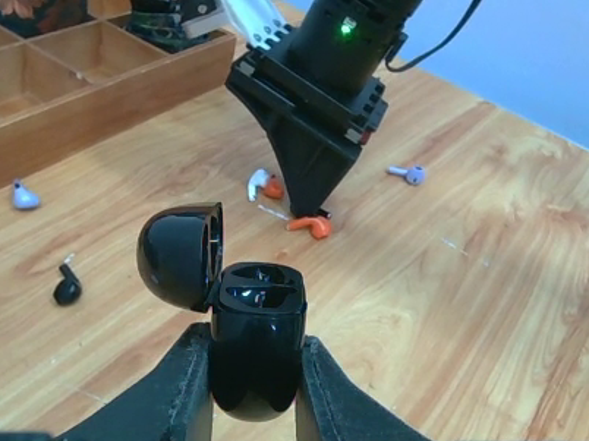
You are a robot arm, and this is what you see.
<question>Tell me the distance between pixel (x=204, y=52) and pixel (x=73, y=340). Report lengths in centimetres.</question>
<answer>31.0</answer>
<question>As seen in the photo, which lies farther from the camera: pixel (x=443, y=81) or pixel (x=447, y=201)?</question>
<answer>pixel (x=443, y=81)</answer>
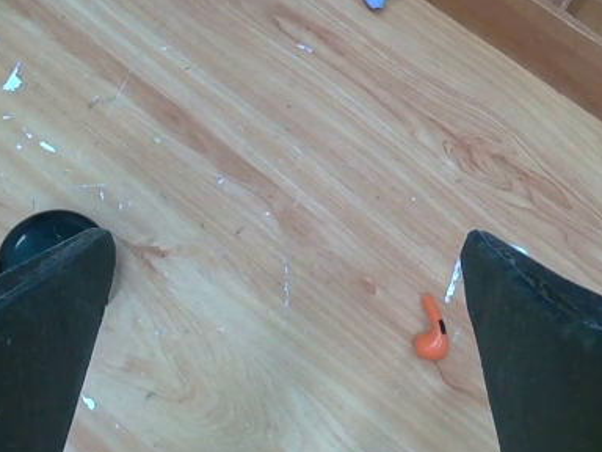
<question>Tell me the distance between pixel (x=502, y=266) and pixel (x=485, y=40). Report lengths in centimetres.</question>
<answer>29.5</answer>
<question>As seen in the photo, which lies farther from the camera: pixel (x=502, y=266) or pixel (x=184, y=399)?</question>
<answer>pixel (x=184, y=399)</answer>
